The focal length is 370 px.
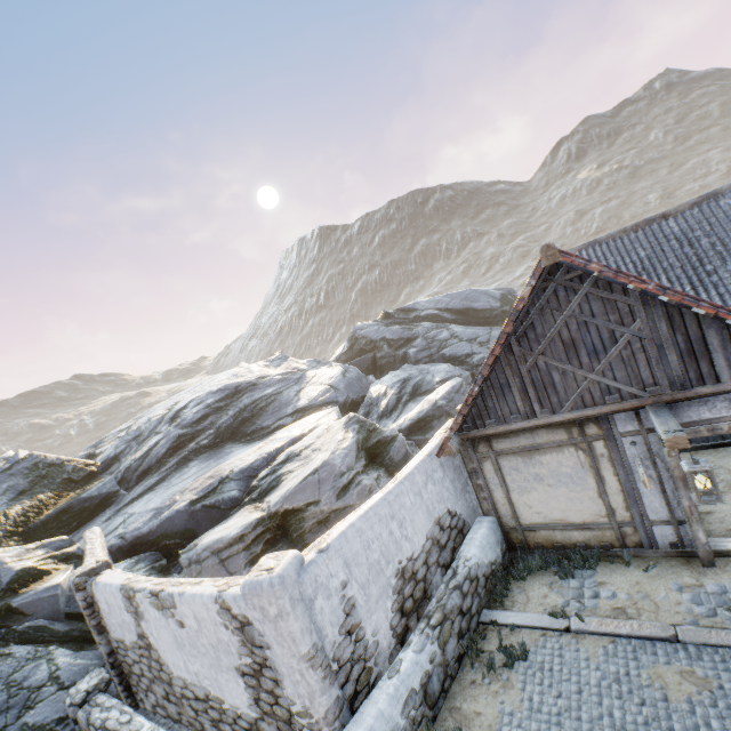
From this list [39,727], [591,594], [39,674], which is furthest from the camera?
[39,674]

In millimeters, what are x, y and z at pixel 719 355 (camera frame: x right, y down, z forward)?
(5316, -146, 5496)

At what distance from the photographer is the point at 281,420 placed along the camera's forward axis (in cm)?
1812

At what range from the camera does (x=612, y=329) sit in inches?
240

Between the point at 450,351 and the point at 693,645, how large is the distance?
730 inches

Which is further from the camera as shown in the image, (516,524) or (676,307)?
(516,524)

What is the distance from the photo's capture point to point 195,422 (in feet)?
60.7

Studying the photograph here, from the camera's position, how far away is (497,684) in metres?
5.65

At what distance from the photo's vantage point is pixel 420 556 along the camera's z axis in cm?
684

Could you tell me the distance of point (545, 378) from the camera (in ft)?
22.2

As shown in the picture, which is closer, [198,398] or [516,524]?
[516,524]

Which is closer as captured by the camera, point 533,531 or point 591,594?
point 591,594

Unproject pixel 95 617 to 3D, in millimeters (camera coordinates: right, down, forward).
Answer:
(-5774, 5383, 7812)

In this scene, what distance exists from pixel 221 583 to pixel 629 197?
84.6 m

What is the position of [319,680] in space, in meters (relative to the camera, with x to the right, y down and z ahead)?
(-0.61, 4.13, 4.80)

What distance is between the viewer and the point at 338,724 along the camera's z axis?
485 centimetres

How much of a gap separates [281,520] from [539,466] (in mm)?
6580

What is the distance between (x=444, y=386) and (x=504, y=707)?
1324 centimetres

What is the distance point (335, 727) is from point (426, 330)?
22679 mm

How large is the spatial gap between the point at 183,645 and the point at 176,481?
10.2 metres

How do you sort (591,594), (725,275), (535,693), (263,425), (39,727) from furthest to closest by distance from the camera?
(263,425) > (725,275) > (39,727) > (591,594) > (535,693)

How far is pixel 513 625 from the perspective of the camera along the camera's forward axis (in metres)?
6.45

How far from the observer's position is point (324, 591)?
5242 mm
